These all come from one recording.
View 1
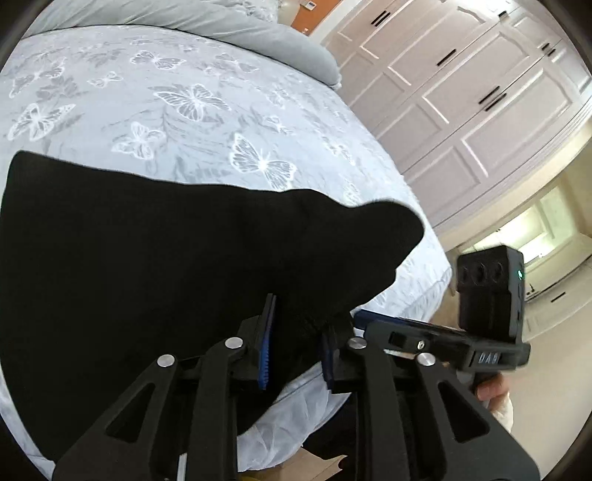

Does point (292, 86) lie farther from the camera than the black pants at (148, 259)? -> Yes.
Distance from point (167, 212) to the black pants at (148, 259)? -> 4.0 cm
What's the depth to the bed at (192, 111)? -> Roughly 28.8 cm from the viewpoint.
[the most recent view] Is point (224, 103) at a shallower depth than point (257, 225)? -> No.
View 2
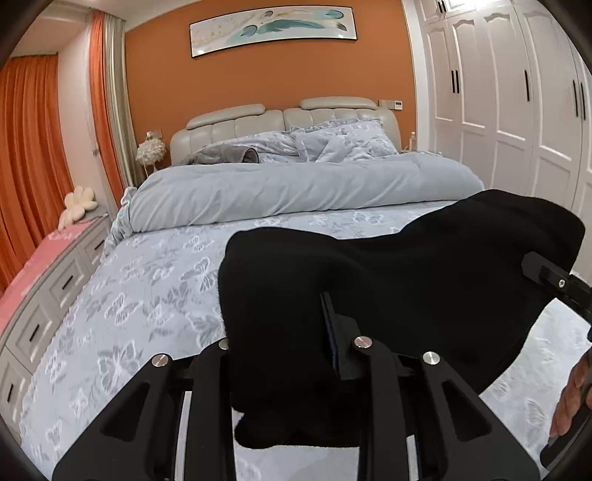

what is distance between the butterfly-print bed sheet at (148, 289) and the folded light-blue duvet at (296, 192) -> ~59.8 cm
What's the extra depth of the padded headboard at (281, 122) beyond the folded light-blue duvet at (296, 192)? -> It's 69.9 cm farther away.
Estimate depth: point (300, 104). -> I'd say 155.6 cm.
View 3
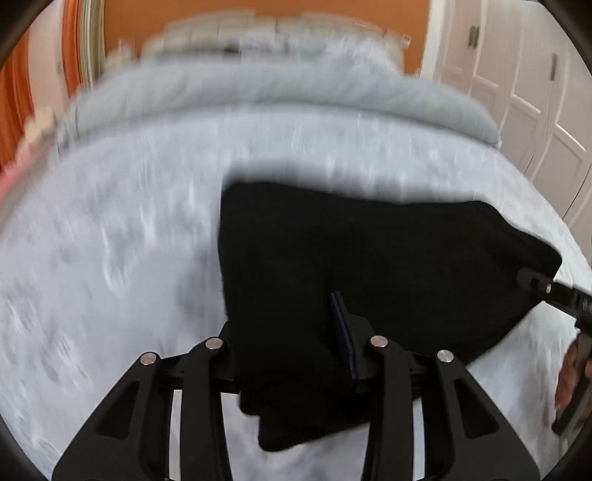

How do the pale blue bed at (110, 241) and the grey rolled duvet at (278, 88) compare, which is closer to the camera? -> That's the pale blue bed.
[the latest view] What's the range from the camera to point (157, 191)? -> Somewhere near 27.4 cm.
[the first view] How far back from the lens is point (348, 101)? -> The camera is 157.2 cm from point (348, 101).
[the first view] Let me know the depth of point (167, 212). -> That's 15.0 cm.
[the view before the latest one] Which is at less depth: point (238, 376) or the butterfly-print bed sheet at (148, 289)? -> Point (238, 376) is the nearer one.
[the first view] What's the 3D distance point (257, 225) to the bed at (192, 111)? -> 25.0 cm or so.
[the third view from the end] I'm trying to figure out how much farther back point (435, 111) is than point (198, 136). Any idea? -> My estimate is 80.6 cm.
